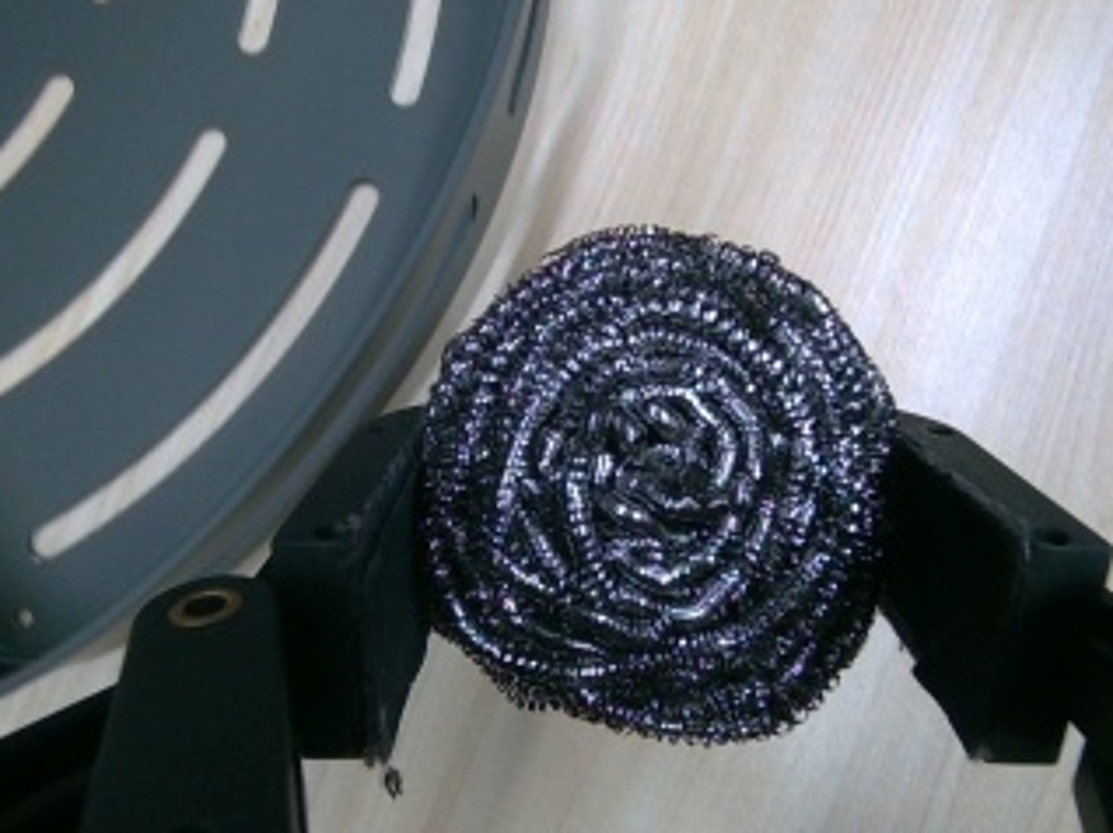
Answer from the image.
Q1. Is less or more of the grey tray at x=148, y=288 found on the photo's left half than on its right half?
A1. more

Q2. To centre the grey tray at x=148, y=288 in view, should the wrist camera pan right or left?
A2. left

